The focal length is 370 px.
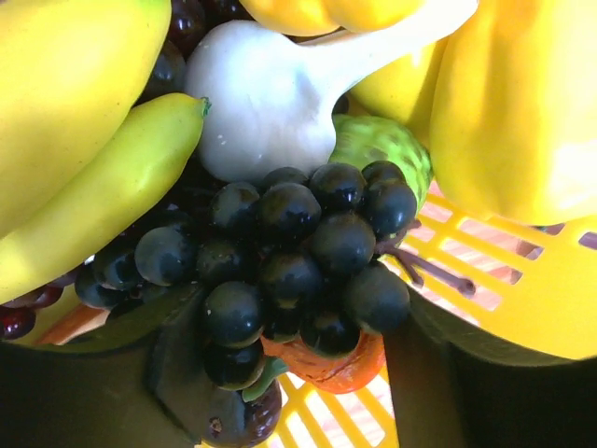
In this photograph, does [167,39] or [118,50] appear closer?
[118,50]

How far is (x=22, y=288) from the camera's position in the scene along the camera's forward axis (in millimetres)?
104

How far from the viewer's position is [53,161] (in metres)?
0.080

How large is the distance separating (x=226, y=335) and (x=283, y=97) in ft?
0.258

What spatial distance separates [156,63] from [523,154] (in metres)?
0.126

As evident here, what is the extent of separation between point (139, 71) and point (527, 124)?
0.401 feet

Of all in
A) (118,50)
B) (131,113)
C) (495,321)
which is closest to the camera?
(118,50)

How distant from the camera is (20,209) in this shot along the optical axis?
0.081 m

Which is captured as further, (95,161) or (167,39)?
(167,39)

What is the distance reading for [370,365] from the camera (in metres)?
0.130

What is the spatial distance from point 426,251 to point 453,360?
13.8cm

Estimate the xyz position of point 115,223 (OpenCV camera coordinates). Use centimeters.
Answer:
(-5.4, -0.1, 10.3)

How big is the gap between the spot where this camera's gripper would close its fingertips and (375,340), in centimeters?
4.1

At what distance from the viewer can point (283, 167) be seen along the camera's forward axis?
0.404ft

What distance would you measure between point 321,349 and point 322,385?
4.9 cm

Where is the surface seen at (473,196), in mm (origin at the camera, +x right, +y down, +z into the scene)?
(73, -13, 156)

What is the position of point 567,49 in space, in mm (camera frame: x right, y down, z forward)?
(84, -56, 114)

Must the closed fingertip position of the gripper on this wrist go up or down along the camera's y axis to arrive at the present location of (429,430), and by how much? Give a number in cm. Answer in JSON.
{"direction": "down", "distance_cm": 2.4}

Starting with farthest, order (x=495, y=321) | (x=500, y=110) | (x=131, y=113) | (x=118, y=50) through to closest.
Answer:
(x=495, y=321)
(x=500, y=110)
(x=131, y=113)
(x=118, y=50)

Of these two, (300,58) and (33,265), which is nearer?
(33,265)

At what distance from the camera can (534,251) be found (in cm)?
16.4

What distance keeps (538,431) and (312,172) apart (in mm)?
98

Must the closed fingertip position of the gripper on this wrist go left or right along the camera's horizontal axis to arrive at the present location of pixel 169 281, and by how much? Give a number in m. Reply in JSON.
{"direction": "left", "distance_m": 0.039}

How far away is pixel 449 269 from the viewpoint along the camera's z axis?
7.18 inches

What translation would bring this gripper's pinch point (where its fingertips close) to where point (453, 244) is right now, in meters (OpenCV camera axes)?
(0.079, -0.010, 0.040)

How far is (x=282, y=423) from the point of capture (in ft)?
0.614

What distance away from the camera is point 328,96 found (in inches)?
5.00
